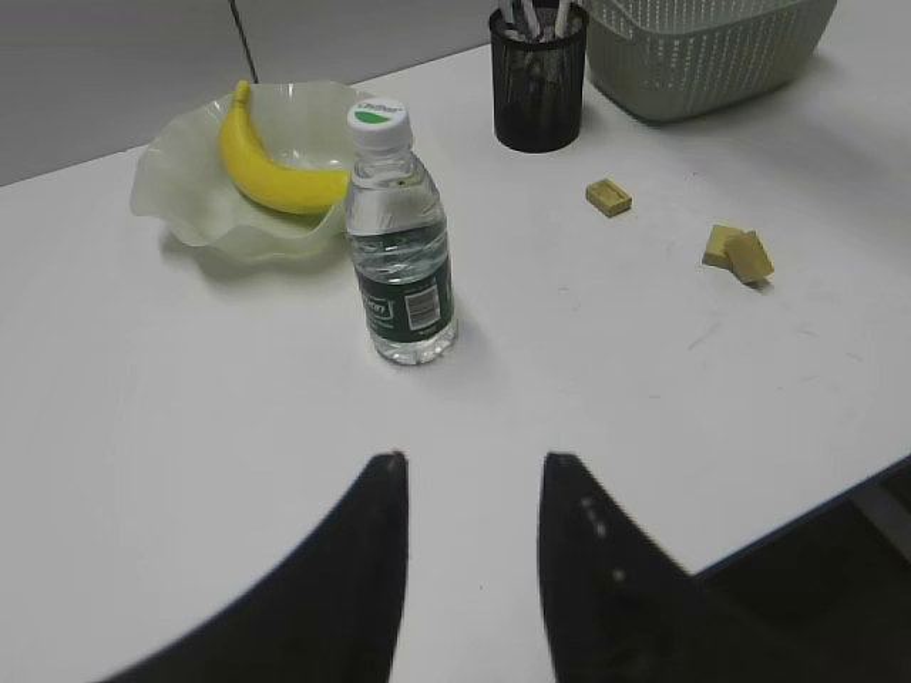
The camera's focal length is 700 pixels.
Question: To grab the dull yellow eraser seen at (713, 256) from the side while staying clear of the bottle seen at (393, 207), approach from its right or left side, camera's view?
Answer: right

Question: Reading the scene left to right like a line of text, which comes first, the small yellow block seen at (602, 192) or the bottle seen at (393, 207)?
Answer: the bottle

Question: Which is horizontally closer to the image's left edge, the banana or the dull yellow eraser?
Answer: the banana

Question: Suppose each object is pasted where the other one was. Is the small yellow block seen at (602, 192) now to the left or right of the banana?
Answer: left

